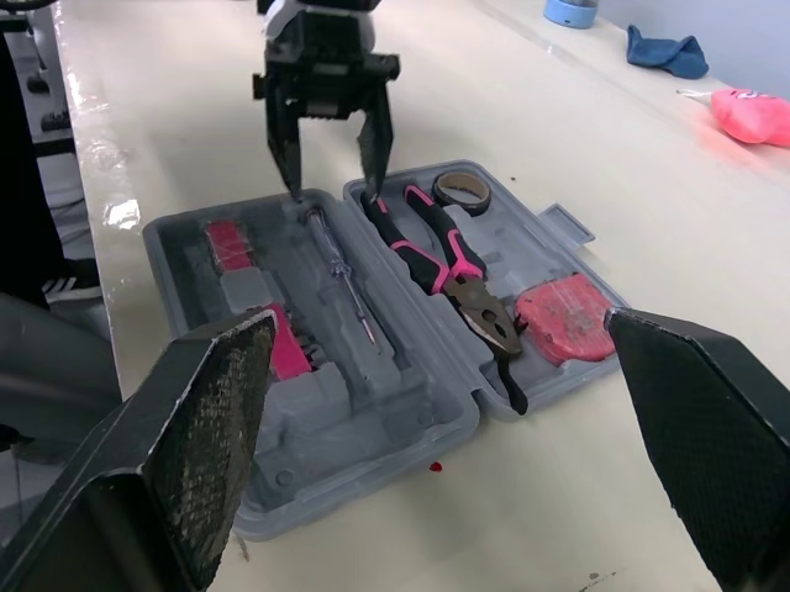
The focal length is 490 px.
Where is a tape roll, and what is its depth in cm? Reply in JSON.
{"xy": [463, 190], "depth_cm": 35.9}
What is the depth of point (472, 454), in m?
0.23
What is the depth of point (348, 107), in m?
0.29
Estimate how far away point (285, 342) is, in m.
0.25
